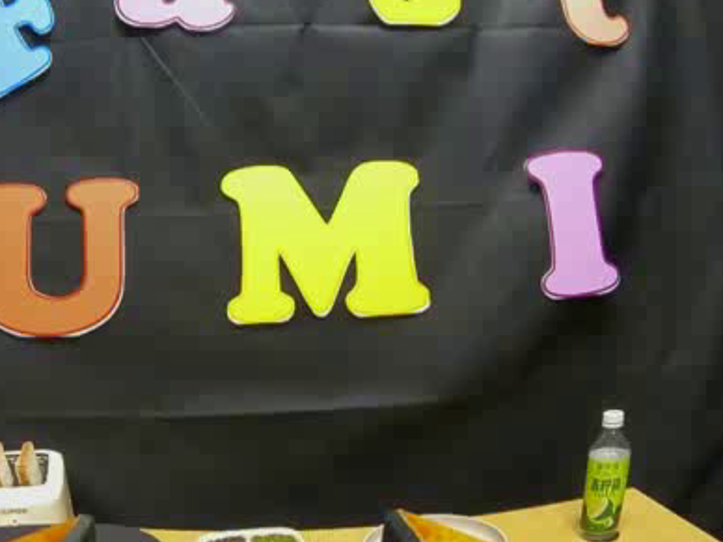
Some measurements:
The photo places the point at (561, 287) at a depth of 97.4 cm.
Measured in 3D, the distance from the point at (235, 254) to the point at (407, 457) is 47.2 cm.
The photo places the point at (235, 254) at a depth of 91.3 cm.
The depth of the point at (407, 457) is 94.5 cm.
By my estimate, the point at (569, 483) is 98.7 cm from the camera.
The vector from the point at (535, 427) to the point at (569, 483) has a length of 15.5 cm.
In this image, the depth of the point at (535, 427) is roughly 98.0 cm.
The point at (561, 287) and the point at (681, 282) sit about 23.2 cm from each other.
